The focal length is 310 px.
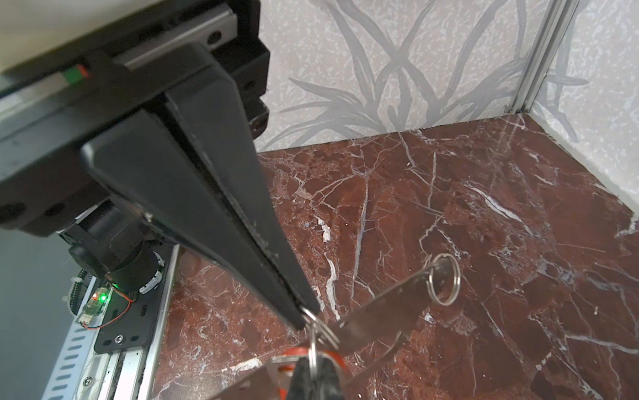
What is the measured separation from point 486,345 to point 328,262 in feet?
0.713

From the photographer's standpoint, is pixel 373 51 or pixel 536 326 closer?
pixel 536 326

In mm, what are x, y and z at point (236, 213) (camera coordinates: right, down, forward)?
(-26, 4, 94)

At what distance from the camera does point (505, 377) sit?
352 millimetres

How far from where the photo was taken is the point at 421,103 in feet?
2.293

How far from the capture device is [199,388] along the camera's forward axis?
0.361m

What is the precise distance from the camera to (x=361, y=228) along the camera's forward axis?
1.635 feet

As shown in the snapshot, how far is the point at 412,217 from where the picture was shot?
0.509 m

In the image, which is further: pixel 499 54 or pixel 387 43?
pixel 499 54

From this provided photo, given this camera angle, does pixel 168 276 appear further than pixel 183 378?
Yes

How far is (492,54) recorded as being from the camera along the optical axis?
0.642 meters

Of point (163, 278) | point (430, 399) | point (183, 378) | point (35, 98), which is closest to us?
point (35, 98)

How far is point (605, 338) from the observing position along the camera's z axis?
373 mm

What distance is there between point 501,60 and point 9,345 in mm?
949

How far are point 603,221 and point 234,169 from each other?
0.597 metres

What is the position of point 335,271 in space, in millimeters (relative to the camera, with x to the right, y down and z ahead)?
(22, 96, 451)

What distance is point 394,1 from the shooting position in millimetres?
552

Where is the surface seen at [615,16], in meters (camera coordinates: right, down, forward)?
(0.476, -0.276, 0.507)

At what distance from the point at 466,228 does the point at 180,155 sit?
0.484 metres

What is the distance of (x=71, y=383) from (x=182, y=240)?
40.1cm

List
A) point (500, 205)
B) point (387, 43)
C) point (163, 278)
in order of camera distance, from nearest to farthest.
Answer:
point (163, 278) < point (500, 205) < point (387, 43)

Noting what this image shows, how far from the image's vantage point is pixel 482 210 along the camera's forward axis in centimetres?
50.7

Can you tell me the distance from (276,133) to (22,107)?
638 millimetres
